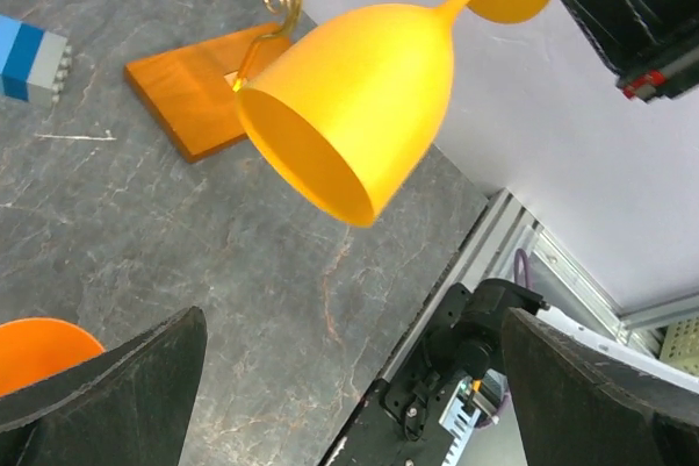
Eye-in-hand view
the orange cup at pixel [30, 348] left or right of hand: left
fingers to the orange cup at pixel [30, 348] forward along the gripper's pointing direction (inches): 2.7
